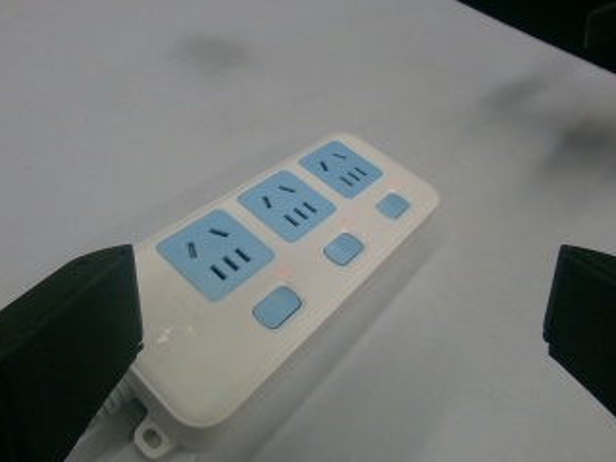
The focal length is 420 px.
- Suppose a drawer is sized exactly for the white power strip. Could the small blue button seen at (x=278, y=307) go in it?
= yes
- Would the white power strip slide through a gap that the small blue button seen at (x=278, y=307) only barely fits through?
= no
